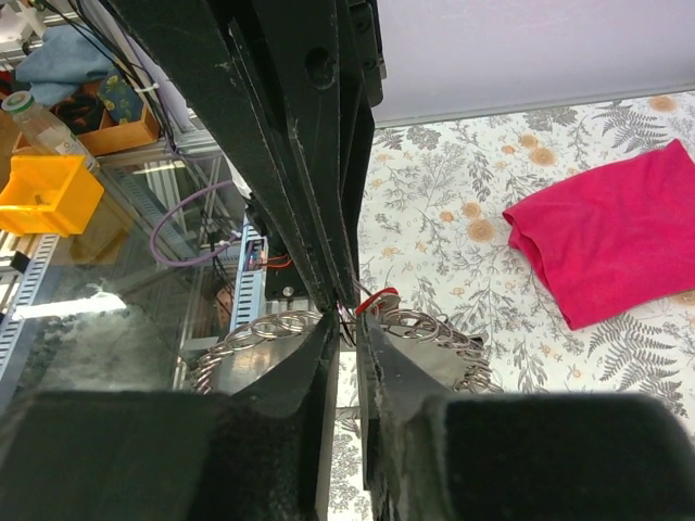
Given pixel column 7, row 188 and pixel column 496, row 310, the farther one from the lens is pixel column 7, row 188.
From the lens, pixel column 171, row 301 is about 63.4 centimetres away.
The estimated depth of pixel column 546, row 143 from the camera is 69.6 centimetres.
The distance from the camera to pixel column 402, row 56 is 72.8 centimetres.
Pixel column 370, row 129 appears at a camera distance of 16.9 centimetres.
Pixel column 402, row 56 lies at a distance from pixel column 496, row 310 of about 46.4 centimetres.
